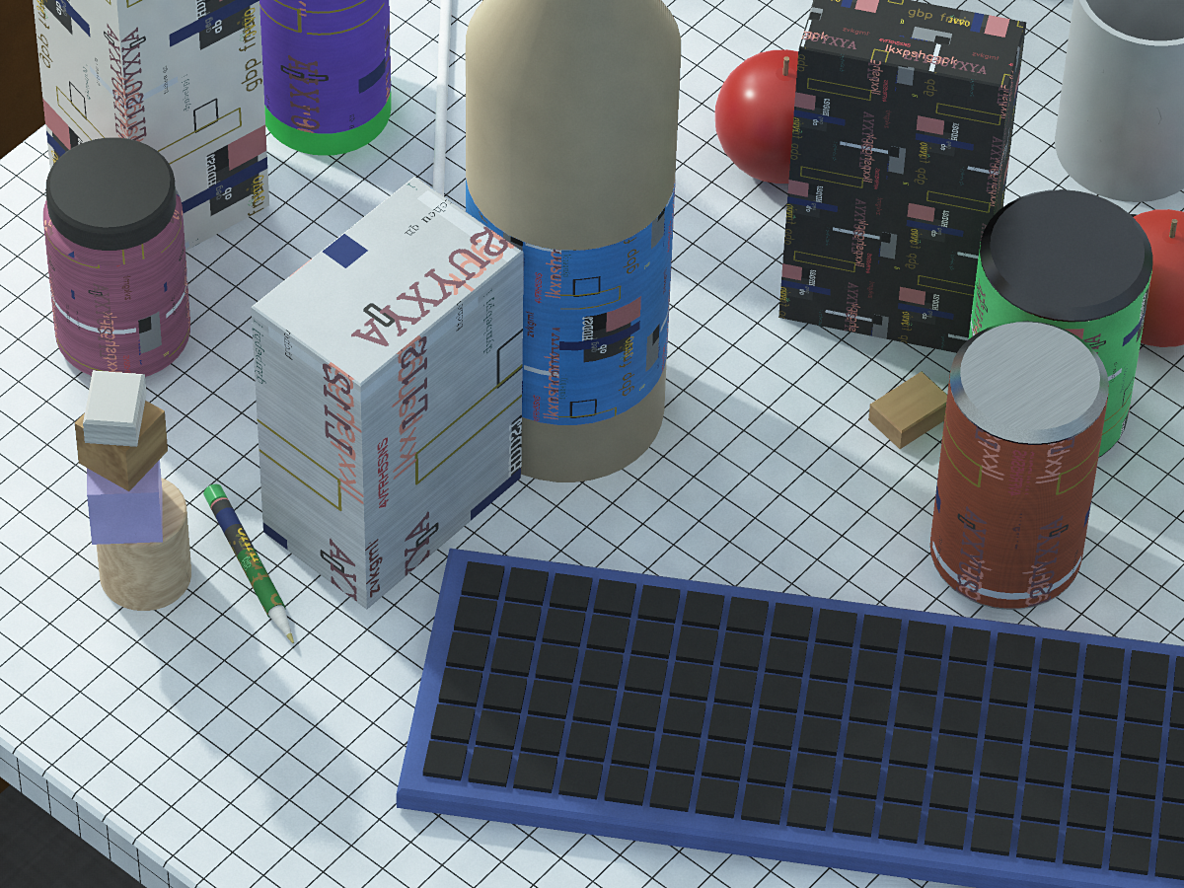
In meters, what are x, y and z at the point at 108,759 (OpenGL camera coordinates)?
(-0.202, -0.132, -2.055)

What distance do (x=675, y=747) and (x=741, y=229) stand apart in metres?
0.304

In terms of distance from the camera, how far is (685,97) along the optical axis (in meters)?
2.296

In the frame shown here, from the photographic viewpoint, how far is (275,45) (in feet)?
7.292

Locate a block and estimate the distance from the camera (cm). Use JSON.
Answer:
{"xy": [909, 409], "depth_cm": 216.4}

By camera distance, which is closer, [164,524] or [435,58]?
[164,524]

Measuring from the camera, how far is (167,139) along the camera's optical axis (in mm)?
2166

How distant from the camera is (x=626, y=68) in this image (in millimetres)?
1967

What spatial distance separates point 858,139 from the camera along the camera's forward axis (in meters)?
2.108

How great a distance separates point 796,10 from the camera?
233.2 centimetres

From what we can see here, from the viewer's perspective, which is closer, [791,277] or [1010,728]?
[1010,728]

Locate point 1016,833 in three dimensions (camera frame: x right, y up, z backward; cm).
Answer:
(17.5, -16.0, -202.3)

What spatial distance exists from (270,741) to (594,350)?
0.214 metres

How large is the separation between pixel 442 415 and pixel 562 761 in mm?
153

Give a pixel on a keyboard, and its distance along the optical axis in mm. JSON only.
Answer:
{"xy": [798, 728], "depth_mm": 2054}

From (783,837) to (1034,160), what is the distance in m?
0.409

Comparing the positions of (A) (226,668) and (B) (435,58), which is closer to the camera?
(A) (226,668)

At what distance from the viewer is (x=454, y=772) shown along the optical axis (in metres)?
2.033

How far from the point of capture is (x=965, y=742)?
2048mm
